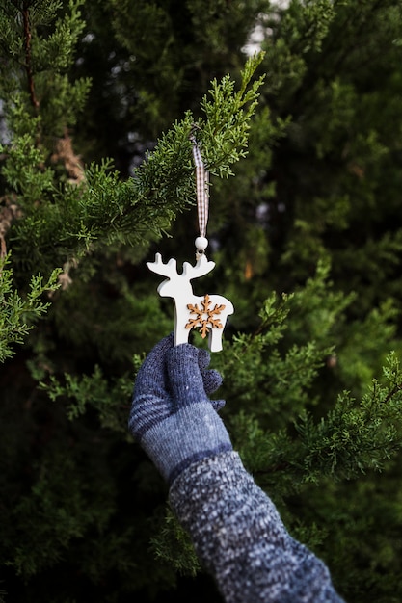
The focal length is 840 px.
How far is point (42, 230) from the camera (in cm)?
99.0
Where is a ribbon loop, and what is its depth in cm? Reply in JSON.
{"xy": [201, 188], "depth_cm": 89.1}
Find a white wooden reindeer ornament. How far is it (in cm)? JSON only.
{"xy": [181, 286], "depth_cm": 92.7}
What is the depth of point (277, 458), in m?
1.051
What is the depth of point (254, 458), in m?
1.079
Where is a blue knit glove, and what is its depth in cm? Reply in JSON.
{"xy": [176, 408], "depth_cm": 85.8}
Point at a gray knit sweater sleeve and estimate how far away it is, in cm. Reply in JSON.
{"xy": [245, 537], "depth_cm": 77.8}
